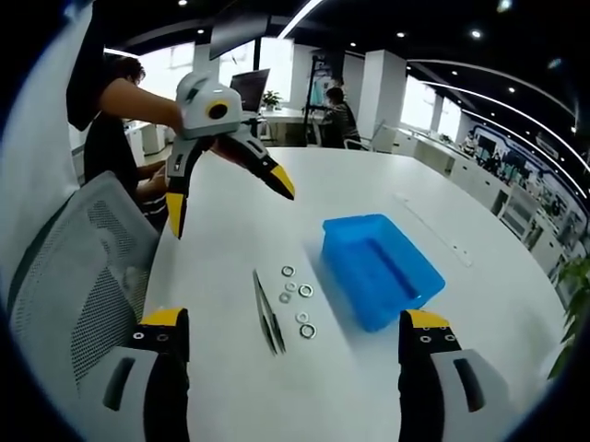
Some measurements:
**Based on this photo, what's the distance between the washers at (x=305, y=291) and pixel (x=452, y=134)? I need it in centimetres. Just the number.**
653

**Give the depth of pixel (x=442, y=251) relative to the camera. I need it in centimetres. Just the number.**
32

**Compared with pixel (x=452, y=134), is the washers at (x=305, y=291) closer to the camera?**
Yes

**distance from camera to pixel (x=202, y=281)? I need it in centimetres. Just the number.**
24

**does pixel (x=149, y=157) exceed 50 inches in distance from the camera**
Yes

